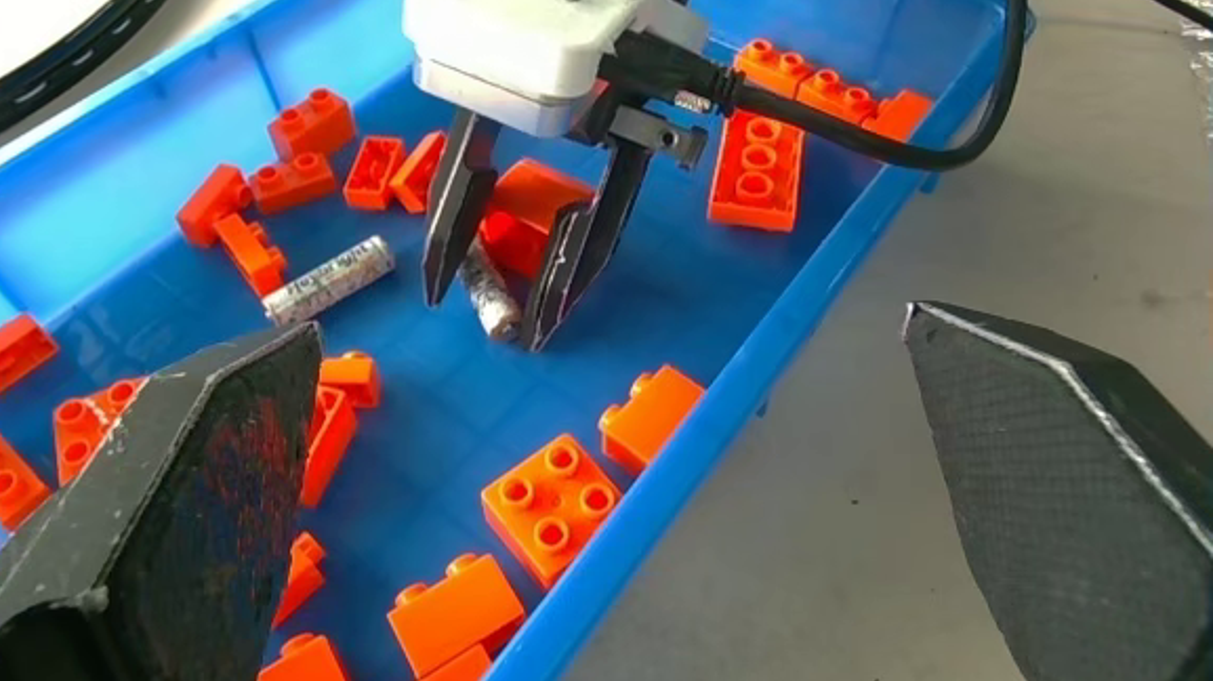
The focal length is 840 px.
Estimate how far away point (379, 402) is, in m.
0.253
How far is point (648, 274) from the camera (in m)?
0.277
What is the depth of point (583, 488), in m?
0.216
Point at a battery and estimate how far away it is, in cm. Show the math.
Pixel: (364, 261)
Edge pixels: (268, 318), (390, 249)
Size in the image = √((390 - 268)² + (318 - 249)²) = 140 px
Actual size ≈ 4.5 cm
Depth = focal length · actual size / size in the image = 840 · 4.5 / 140 = 27.0 cm
